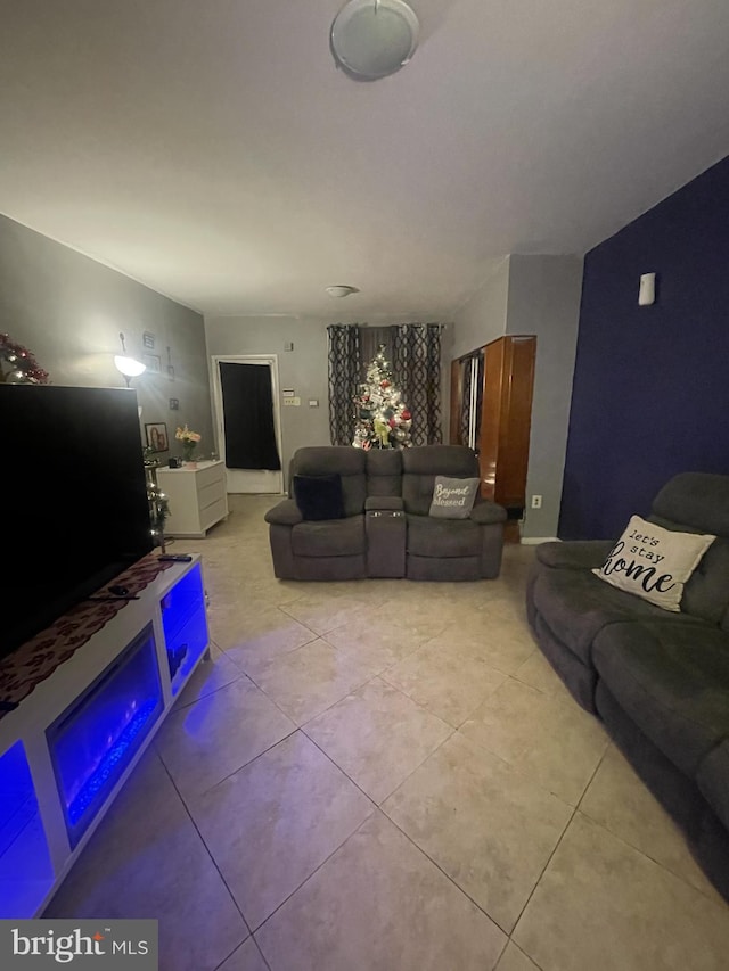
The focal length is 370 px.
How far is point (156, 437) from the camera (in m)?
3.795
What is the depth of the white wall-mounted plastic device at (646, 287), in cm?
227.5
